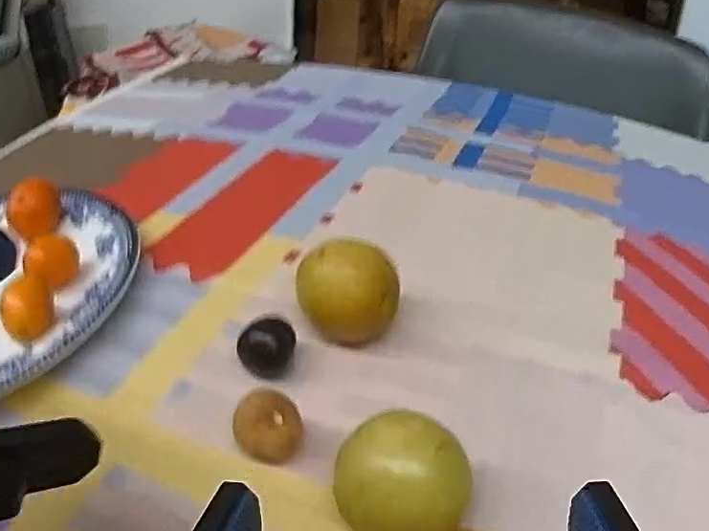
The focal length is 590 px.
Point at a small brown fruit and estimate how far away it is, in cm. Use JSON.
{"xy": [266, 426], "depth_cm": 21.4}
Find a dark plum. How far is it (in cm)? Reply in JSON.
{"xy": [266, 344], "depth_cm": 25.1}
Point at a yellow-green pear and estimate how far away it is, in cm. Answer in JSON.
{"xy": [402, 480], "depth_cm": 18.3}
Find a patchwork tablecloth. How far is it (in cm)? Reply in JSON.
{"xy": [502, 268], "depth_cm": 34.7}
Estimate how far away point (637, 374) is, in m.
0.28
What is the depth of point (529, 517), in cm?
21.8
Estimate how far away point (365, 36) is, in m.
1.30
